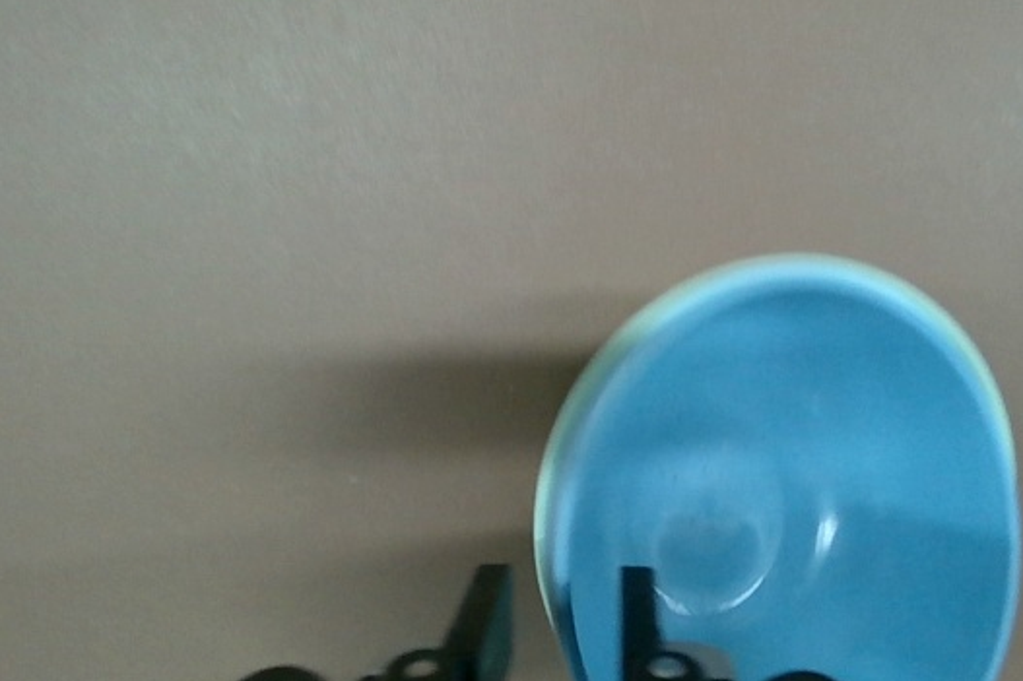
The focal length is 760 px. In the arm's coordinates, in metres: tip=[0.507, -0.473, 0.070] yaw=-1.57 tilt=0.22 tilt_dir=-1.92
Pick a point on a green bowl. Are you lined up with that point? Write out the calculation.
Green bowl: pixel (554, 505)
Where the gripper would land: (564, 612)
Offset right in the image ≈ 0.000 m
Offset up in the image ≈ 0.020 m
Image right, in the arm's axes = (cos(yaw), sin(yaw)) = (cos(-1.57), sin(-1.57)) = (0.001, -1.000)
Image up, in the arm's axes = (-sin(yaw), cos(yaw)) = (1.000, 0.001)
Move = offset right × image right + offset up × image up = 0.000 × (0.001, -1.000) + 0.020 × (1.000, 0.001) = (0.020, 0.000) m
Target = tip + move = (0.507, -0.473) + (0.020, 0.000) = (0.527, -0.473) m
Length of the move = √(0.020² + 0.000²) = 0.02000 m
Lined up (within 0.02 m)? 0.02000 ≥ 0.02, so no
